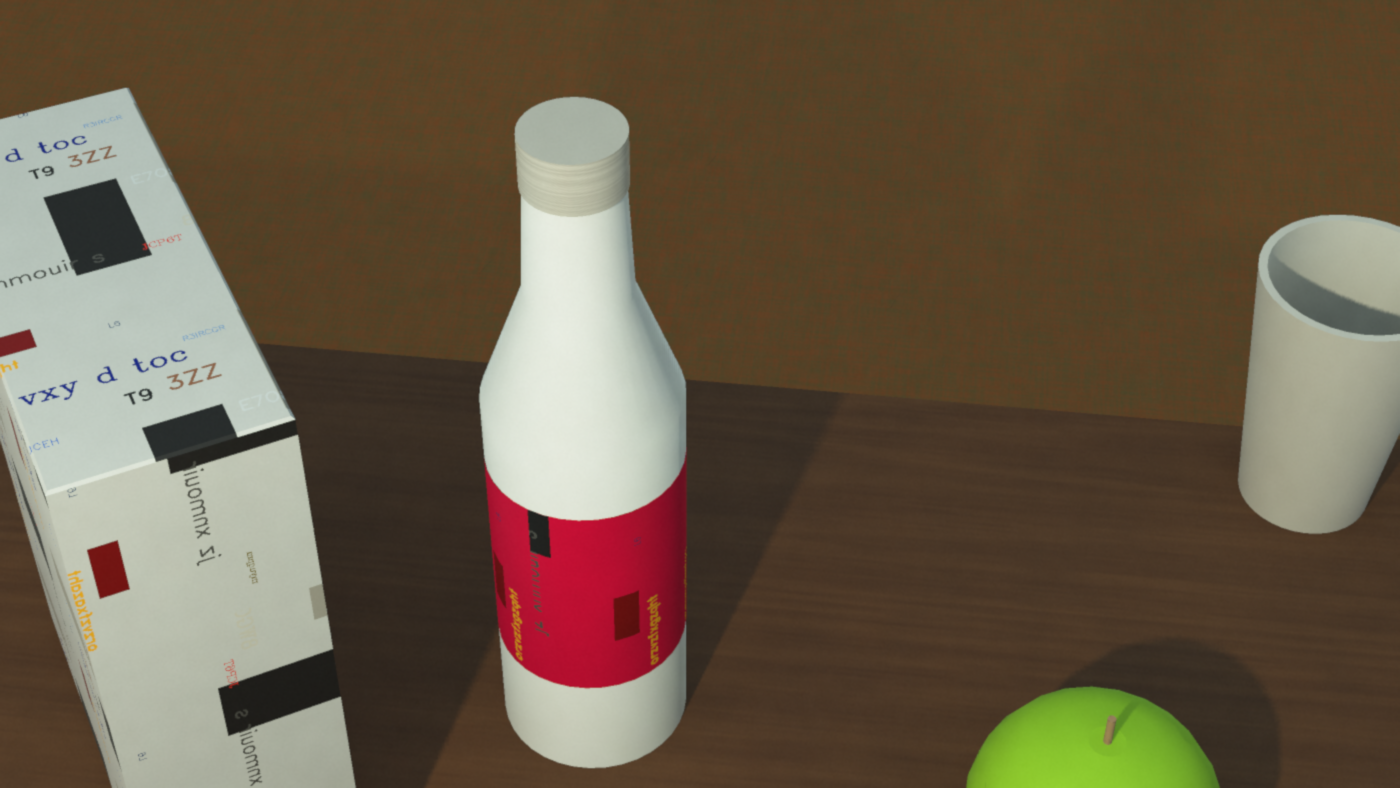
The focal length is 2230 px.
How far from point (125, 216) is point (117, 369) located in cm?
6.2

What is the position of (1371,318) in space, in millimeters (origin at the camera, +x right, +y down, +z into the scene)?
(237, -27, 787)

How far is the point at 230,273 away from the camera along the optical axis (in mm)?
2145

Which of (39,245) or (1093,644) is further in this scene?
(1093,644)

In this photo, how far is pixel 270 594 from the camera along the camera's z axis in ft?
1.905

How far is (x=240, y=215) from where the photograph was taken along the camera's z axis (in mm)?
2211

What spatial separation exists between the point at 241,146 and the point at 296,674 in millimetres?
1759

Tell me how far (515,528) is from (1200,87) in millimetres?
1857

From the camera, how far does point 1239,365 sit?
2.055 m

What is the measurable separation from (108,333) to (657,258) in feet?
5.265

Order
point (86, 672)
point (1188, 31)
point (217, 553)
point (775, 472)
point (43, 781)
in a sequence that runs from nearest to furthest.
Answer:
point (217, 553) < point (86, 672) < point (43, 781) < point (775, 472) < point (1188, 31)

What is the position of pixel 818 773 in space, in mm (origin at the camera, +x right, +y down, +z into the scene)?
(38, 122, 720)

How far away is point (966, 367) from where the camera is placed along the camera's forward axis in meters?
2.051

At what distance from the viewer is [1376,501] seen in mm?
811

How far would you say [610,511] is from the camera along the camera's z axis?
2.106ft

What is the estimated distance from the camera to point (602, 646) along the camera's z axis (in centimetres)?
68.1

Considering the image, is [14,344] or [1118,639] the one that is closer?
[14,344]
